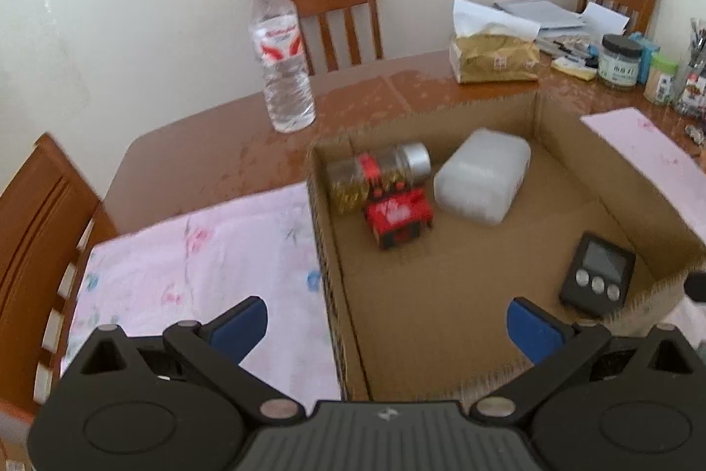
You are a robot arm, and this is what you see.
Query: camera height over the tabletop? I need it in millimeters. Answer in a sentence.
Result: The camera is at 252 mm.
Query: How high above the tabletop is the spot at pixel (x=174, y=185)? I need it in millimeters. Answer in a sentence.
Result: It's 0 mm up.
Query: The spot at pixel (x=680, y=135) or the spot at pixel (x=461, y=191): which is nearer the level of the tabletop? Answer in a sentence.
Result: The spot at pixel (x=680, y=135) is lower.
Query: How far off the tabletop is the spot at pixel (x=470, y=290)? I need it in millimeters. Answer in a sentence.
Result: Its height is 17 mm.
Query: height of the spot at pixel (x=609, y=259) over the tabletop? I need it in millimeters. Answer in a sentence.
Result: It's 28 mm up.
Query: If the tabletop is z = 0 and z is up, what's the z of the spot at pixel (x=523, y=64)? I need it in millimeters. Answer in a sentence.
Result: Its height is 30 mm.
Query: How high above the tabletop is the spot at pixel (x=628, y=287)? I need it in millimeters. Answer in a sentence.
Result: It's 26 mm up.
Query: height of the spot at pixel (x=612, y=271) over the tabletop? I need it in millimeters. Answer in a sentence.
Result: It's 27 mm up.
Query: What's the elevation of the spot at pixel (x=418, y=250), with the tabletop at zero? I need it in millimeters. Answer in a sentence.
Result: Its height is 16 mm.
